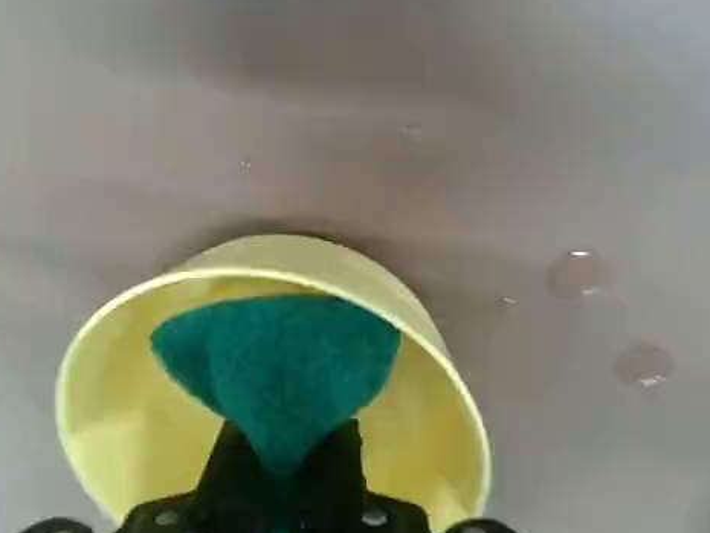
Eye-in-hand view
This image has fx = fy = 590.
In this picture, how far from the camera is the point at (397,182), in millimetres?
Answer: About 169mm
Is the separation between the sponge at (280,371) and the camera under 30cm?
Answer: Yep
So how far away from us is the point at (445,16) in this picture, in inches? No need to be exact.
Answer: About 6in
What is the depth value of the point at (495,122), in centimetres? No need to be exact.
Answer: About 16cm
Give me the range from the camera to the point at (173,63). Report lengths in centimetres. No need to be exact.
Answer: About 16cm
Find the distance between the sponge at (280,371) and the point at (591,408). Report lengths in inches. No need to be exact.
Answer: About 5in
